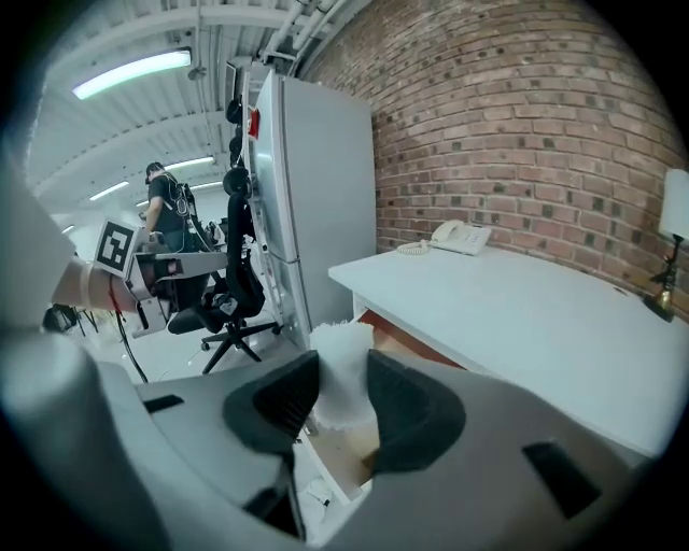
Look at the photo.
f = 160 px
closer to camera: point (389,211) or point (273,302)?
(1) point (389,211) (2) point (273,302)
1
How much distance lies between point (222,225) and point (273,302), point to point?
(1) 486.3 cm (2) 276.9 cm
1
Range to point (392,253)?
(1) 34.0 cm (2) 48.4 cm
2
At what distance from the camera does point (309,136) appear?
(1) 106.4 cm (2) 54.9 cm
2
